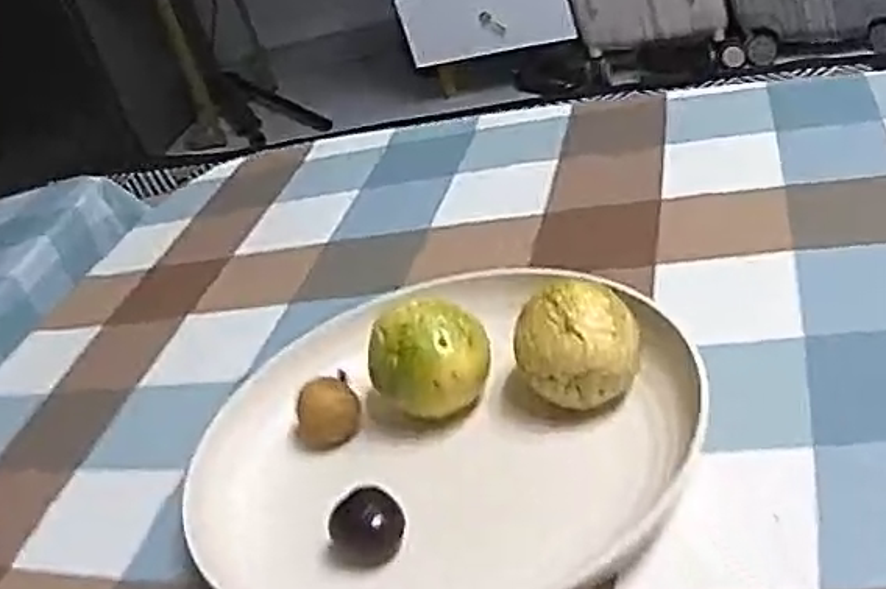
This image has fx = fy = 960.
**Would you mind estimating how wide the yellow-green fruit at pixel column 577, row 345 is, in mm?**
47

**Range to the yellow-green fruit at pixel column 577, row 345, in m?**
0.344

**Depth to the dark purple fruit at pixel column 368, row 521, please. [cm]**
32.8

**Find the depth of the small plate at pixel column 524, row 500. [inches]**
13.4

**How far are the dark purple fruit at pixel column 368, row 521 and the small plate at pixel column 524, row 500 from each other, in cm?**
5.8

